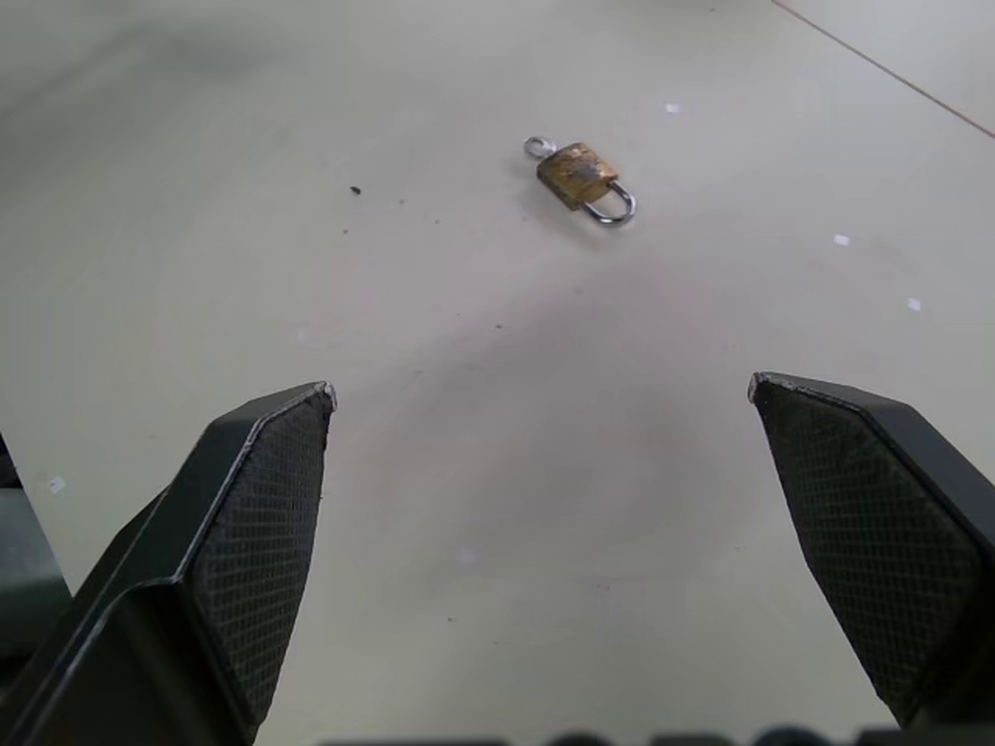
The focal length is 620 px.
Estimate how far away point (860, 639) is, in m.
0.074
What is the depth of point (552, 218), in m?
0.210
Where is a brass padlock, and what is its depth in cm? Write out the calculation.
Pixel: (576, 171)
Edge pixels: (559, 199), (599, 157)
Apparent size = √((599 - 559)² + (199 - 157)²) = 58 px
Actual size ≈ 2.1 cm
Depth = focal length × actual size / apparent size = 620 × 2.1 / 58 = 22.4 cm
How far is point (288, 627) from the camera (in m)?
0.075
